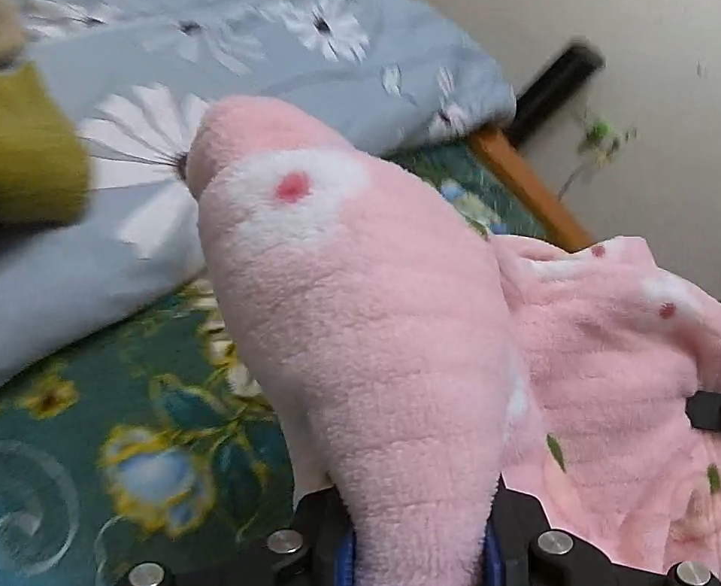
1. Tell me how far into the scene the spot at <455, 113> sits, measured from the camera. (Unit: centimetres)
69.5 cm.
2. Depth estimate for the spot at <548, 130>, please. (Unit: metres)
1.512 m.
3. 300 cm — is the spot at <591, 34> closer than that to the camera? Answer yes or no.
Yes.
